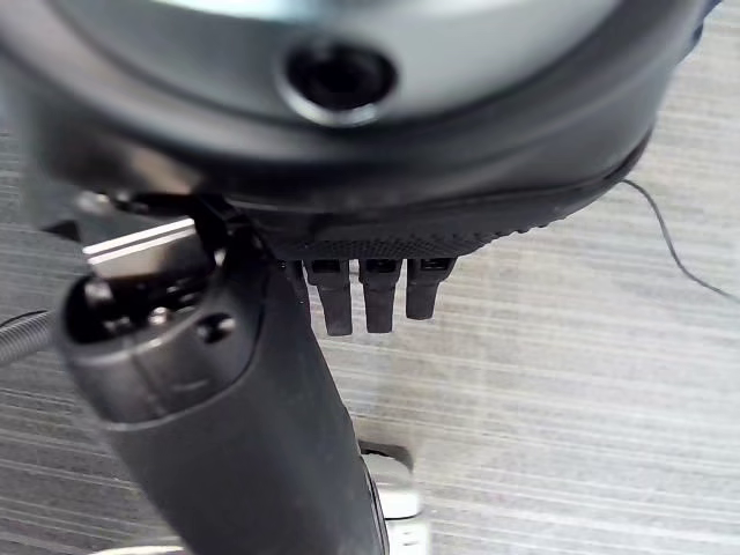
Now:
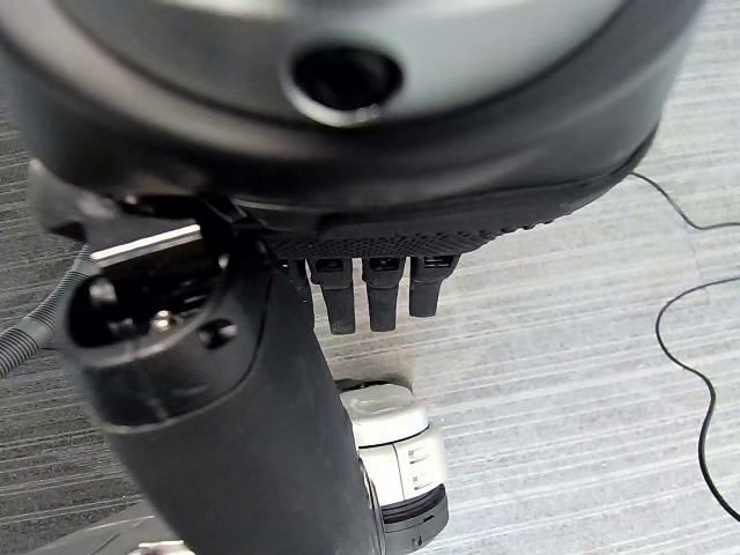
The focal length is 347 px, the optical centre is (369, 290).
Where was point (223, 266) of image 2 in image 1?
on the gripper
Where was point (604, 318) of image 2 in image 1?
[631, 465]
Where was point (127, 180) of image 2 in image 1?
on the gripper
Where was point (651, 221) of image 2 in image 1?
[711, 379]
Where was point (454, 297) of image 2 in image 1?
[480, 393]
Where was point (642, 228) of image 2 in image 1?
[699, 383]
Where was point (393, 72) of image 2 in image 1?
on the gripper
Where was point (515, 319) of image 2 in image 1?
[536, 435]
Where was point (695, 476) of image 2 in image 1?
out of view
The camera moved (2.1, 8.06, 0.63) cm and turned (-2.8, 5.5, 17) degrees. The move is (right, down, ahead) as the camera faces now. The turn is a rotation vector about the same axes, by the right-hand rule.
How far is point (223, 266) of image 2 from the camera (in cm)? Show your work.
In image 1: it moves with the camera, so can't triangulate
Depth ≈ 5.8 cm
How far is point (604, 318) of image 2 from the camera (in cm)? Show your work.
In image 1: (631, 465)
Lens distortion: small
With the camera's turn undone = (631, 465) rotated by (2.8, -5.5, -17) degrees = (612, 362)
Parallax in y = 362 - 318 = 44 px
Pixels from centre = 362 - 290 = 72 px
Depth = (focal length × move down - pixels from centre × move ahead) / parallax = (347 × 8.06 - 72 × 0.63) / 44 = (2796.82 - 45.36) / 44 = 2751.46 / 44 = 62.5 cm
